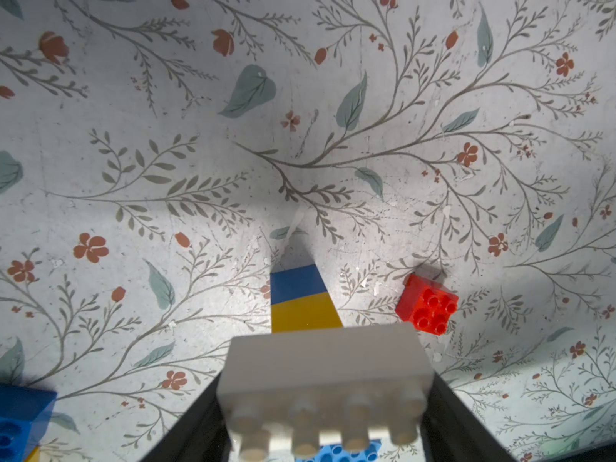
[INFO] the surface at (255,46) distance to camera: 5.6 inches
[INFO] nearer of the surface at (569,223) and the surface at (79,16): the surface at (79,16)
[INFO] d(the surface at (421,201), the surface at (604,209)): 7.0 inches
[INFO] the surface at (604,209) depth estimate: 8.1 inches
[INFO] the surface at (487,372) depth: 9.0 inches
